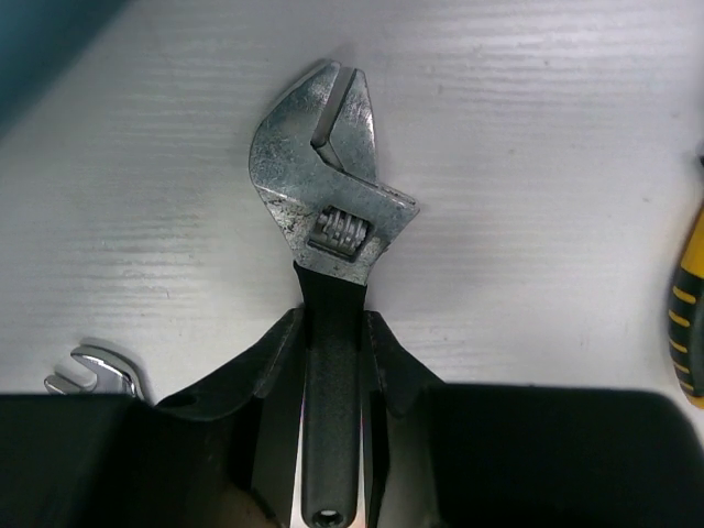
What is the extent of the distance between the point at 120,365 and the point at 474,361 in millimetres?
129

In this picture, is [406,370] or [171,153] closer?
[406,370]

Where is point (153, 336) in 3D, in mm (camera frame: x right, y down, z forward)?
(-68, 23, 151)

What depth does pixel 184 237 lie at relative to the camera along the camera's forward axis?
13.4 cm

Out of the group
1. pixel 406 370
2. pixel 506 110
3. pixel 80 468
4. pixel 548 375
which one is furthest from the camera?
pixel 548 375

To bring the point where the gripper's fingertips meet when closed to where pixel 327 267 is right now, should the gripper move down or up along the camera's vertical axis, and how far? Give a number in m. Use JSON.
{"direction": "up", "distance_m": 0.018}

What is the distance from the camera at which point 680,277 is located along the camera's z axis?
0.140m

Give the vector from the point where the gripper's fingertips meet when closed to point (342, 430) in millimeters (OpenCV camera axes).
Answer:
(3, 46, 20)

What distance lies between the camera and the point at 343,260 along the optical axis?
0.133m

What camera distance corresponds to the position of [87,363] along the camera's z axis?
0.151m

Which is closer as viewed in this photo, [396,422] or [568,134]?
[396,422]

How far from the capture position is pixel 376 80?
0.378 ft

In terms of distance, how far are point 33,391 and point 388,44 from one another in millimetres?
171

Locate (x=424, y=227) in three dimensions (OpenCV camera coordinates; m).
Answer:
(0.024, -0.014, 0.135)

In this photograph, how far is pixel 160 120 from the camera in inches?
4.65

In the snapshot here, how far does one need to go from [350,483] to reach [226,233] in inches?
4.65

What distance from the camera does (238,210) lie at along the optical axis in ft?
0.429

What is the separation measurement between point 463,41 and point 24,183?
0.130m

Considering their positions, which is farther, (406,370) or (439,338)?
(439,338)

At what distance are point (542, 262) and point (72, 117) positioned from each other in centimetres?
14.8

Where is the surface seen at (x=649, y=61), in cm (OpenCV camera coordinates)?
(8.2, -5.7, 11.5)

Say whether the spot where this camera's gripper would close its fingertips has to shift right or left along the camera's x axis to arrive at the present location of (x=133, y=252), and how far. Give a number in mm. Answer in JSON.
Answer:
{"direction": "left", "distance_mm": 63}

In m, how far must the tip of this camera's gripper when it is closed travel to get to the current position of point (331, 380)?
0.024

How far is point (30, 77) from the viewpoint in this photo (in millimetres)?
112

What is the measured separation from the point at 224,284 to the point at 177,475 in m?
0.107

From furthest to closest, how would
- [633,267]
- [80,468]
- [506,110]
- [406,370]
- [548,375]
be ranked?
[548,375]
[633,267]
[506,110]
[406,370]
[80,468]

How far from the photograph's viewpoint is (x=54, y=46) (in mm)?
109
